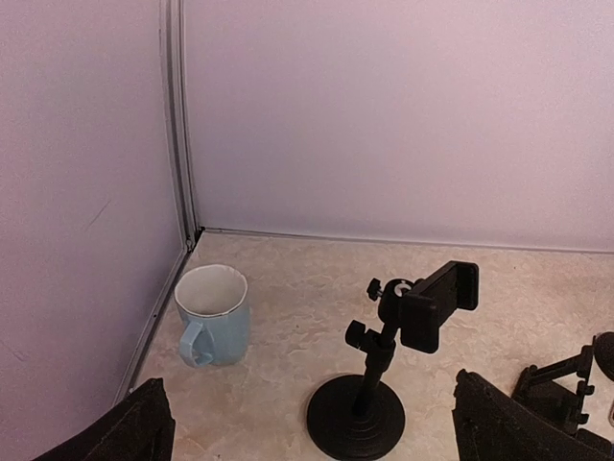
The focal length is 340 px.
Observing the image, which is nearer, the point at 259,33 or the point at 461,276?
the point at 461,276

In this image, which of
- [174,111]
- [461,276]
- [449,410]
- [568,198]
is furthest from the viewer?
[568,198]

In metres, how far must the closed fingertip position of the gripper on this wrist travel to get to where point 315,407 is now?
0.290

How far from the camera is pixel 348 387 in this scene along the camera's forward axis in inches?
14.38

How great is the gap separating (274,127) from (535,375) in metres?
0.550

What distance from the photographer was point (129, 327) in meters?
0.424

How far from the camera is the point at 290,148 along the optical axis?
0.576m

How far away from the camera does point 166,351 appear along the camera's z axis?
404 millimetres

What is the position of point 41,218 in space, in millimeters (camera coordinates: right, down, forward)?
(-249, -12, 249)

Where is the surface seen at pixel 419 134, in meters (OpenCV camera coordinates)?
(0.194, -0.167, 0.554)

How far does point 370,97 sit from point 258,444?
1.704 feet

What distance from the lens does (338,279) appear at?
1.804 ft

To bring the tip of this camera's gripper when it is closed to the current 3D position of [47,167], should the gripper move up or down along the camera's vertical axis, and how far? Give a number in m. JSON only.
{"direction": "up", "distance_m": 0.111}

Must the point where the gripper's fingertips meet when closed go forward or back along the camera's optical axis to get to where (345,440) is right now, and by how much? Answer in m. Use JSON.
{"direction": "forward", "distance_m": 0.217}

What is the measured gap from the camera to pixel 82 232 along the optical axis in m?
0.319

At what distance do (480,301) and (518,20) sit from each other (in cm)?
49.2

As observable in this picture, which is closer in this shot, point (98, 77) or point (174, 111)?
point (98, 77)

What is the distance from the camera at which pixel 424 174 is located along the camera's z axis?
0.593 meters

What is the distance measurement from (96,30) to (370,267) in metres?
0.539

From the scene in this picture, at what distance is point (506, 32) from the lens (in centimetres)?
43.9

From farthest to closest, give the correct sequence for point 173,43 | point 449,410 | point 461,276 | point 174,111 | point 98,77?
point 174,111, point 173,43, point 449,410, point 98,77, point 461,276

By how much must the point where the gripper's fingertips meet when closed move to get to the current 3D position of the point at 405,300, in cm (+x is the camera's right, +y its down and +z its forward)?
(5.6, -1.0, 9.6)

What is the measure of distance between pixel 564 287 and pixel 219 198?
716 mm

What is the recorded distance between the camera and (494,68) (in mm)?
477

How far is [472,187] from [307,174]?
0.321 metres

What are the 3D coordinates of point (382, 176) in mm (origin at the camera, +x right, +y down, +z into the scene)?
(134, -99, 600)
